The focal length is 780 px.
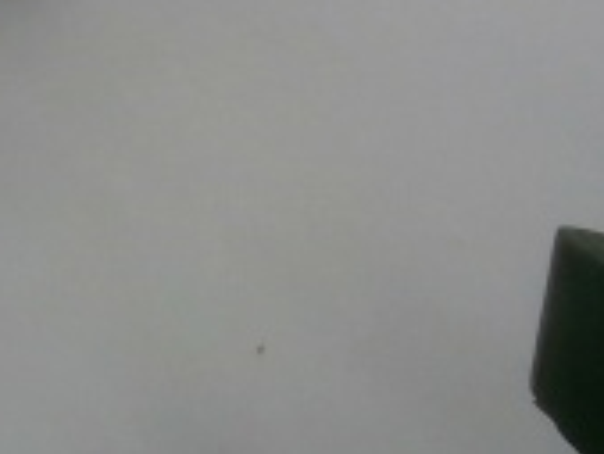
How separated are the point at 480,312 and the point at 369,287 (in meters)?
0.030

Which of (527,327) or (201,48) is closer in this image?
(527,327)

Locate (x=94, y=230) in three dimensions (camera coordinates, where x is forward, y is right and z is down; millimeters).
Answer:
(233, -64, 1)

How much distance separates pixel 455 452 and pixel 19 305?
0.122 meters

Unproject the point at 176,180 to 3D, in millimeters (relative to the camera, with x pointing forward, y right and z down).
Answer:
(251, -41, -15)

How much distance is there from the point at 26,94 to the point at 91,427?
5.57 inches

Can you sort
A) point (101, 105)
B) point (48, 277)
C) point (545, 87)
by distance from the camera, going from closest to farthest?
point (48, 277)
point (101, 105)
point (545, 87)

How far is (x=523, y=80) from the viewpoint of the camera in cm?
29.8

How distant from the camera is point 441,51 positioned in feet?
1.010

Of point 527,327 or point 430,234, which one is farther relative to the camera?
point 430,234

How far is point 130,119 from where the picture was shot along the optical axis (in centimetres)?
27.0

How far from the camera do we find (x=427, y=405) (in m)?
0.202

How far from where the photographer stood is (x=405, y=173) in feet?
0.852

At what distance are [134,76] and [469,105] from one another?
12.2cm

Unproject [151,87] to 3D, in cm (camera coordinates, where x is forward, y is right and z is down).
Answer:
(28.4, -5.6, -5.2)

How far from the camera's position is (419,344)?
215 millimetres

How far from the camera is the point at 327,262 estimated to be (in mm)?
232

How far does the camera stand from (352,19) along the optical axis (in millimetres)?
321

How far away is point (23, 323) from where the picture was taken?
20.8cm

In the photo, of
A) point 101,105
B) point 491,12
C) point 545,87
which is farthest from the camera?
point 491,12

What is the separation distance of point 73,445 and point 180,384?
31mm

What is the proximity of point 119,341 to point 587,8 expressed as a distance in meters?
0.238

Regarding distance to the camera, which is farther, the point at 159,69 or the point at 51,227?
the point at 159,69
